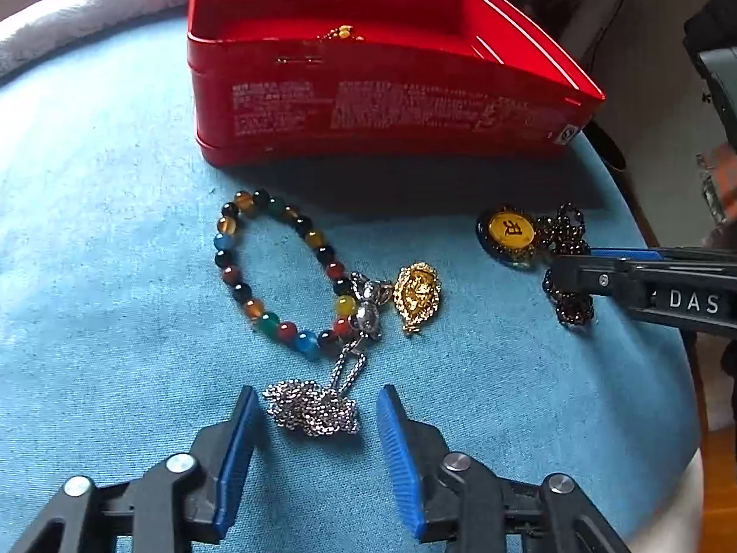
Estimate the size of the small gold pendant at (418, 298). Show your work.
Real size: about 2.4 cm
Edge pixels: (407, 266), (426, 320)
Size in the image = sqrt((426 - 407)^2 + (320 - 266)^2) = 57 px
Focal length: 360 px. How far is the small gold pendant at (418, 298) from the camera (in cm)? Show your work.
Distance from the camera = focal length * real size / size in the image = 360 * 2.4 / 57 = 15.2 cm
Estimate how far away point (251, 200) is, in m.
0.153
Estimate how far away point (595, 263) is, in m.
0.131
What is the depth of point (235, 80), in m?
0.117
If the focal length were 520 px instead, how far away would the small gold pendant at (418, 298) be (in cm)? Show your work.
Distance from the camera = focal length * real size / size in the image = 520 * 2.4 / 57 = 21.9 cm
